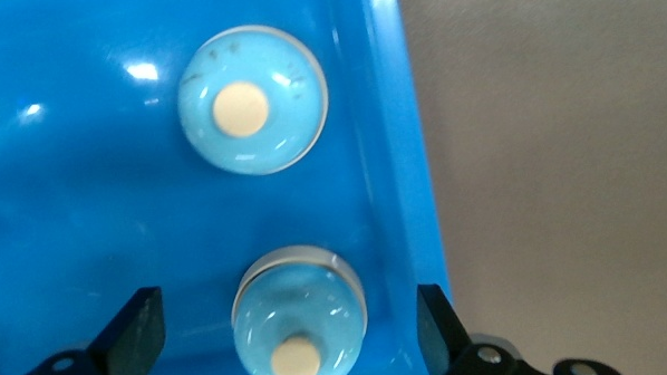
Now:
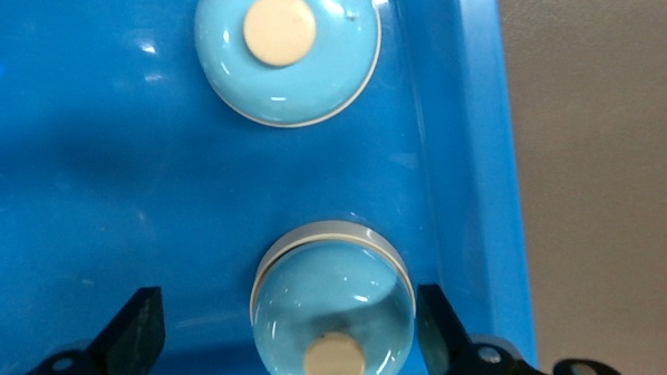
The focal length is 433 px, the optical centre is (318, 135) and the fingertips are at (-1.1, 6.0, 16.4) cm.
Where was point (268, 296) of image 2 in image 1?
[246, 308]
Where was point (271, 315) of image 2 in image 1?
[248, 324]
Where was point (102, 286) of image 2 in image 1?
[107, 297]
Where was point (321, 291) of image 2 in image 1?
[287, 304]
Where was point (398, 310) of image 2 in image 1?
[349, 318]
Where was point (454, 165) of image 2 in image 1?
[388, 201]
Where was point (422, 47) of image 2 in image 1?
[361, 106]
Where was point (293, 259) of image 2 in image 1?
[267, 278]
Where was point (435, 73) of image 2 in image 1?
[371, 128]
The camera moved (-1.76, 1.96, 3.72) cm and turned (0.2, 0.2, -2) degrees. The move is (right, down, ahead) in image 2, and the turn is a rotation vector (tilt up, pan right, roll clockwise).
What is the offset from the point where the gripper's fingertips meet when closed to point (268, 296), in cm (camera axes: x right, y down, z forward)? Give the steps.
Same point in image 1: (246, 308)
Lens distortion: small
Corrected for the turn = (246, 308) rotated by (-0.2, -0.2, 2) degrees = (238, 307)
Parallax in x = 238 - 268 = -30 px
Pixels from centre = 238 - 318 = -80 px
Depth = (focal length × move right - pixels from centre × move ahead) / parallax = (433 × (-1.76) - (-80) × 3.72) / (-30) = (-762.08 - (-297.6)) / (-30) = -464.48 / (-30) = 15.5 cm
Right of the camera = (x - centre x) × depth / focal length = (268 - 318) × 15.5 / 433 = -1.8 cm
Down from the camera = (y - centre y) × depth / focal length = (296 - 135) × 15.5 / 433 = 5.8 cm
Offset = (right, down, depth) - fingertips = (-1.8, 5.8, 15.5) - (-1.1, 6.0, 16.4) = (-0.7, -0.2, -0.9) cm
Would closing now pinch that exact spot? yes
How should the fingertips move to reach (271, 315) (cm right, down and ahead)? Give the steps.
Same point in image 1: (248, 324)
Lens distortion: small
Corrected for the turn = (248, 324) rotated by (-0.2, -0.2, 2) degrees = (240, 323)
Parallax in x = 240 - 271 = -31 px
Pixels from centre = 240 - 318 = -78 px
Depth = (focal length × move right - pixels from centre × move ahead) / parallax = (433 × (-1.76) - (-78) × 3.72) / (-31) = (-762.08 - (-290.16)) / (-31) = -471.92 / (-31) = 15.2 cm
Right of the camera = (x - centre x) × depth / focal length = (271 - 318) × 15.2 / 433 = -1.6 cm
Down from the camera = (y - centre y) × depth / focal length = (315 - 135) × 15.2 / 433 = 6.3 cm
Offset = (right, down, depth) - fingertips = (-1.6, 6.3, 15.2) - (-1.1, 6.0, 16.4) = (-0.5, 0.3, -1.2) cm
Would closing now pinch that exact spot? yes
